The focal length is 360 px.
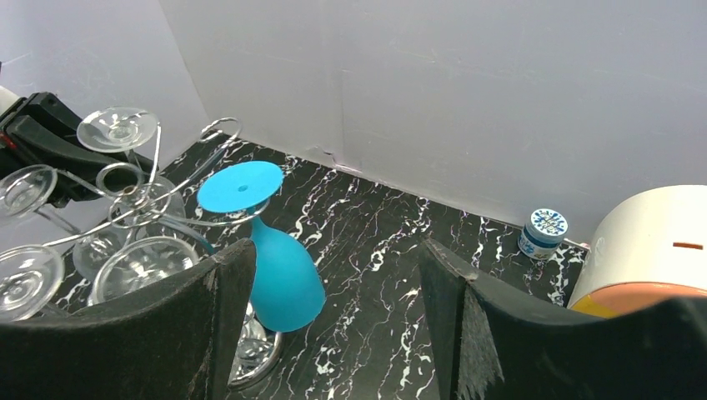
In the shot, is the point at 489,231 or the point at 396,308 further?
the point at 489,231

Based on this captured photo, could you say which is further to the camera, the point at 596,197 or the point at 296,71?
the point at 296,71

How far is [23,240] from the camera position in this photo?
2.150 feet

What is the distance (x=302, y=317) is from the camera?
0.377 metres

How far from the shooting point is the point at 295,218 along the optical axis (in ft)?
2.391

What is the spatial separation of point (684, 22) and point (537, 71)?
0.503 feet

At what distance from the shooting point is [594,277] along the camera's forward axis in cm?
41.8

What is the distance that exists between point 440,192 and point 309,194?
0.895ft

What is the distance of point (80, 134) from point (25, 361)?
0.367m

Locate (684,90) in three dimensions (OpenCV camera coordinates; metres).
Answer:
(0.403, -0.139, 0.437)

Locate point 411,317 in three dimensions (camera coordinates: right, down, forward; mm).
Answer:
(92, 182, 579)

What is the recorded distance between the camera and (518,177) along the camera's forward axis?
63.5 cm

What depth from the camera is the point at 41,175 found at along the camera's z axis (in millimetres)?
324

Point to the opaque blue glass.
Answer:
(283, 275)

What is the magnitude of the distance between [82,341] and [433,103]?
62.2 cm

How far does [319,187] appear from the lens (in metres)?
0.783

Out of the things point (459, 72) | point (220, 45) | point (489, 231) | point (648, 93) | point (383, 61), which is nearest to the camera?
point (648, 93)

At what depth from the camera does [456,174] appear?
692 millimetres
